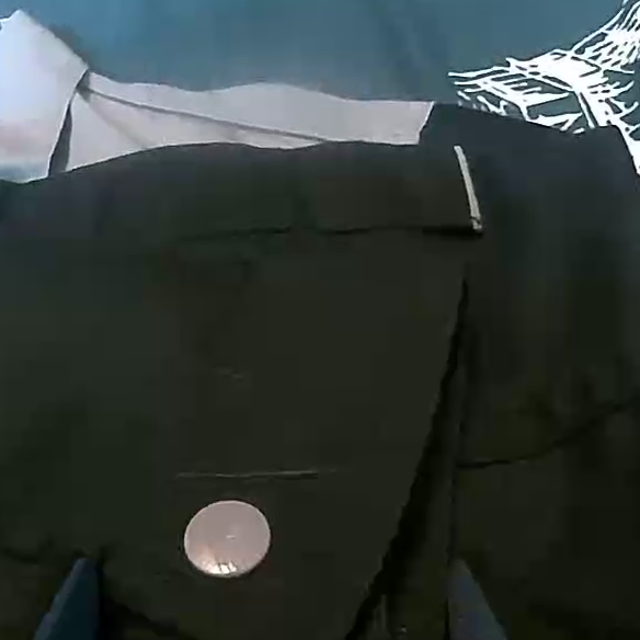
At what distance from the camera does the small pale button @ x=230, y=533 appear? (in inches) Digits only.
4.2

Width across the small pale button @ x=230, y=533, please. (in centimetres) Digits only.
1.4

